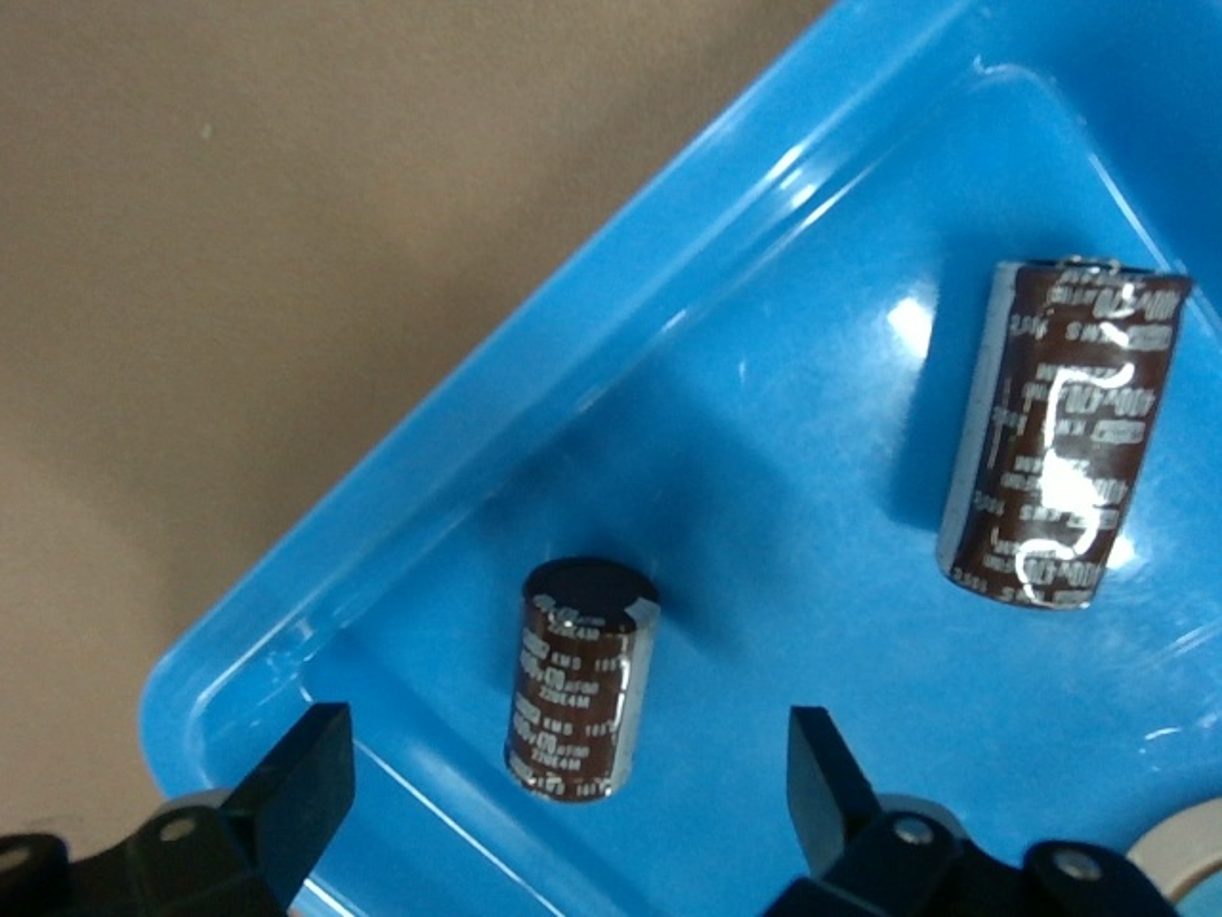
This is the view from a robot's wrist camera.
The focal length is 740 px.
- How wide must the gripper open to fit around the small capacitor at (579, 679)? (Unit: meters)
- 0.027m
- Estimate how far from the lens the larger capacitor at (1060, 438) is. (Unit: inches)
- 5.0in
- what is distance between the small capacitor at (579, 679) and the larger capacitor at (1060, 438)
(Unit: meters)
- 0.100m
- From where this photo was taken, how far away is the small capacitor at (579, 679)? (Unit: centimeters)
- 15.0cm
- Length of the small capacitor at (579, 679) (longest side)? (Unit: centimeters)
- 5.3cm
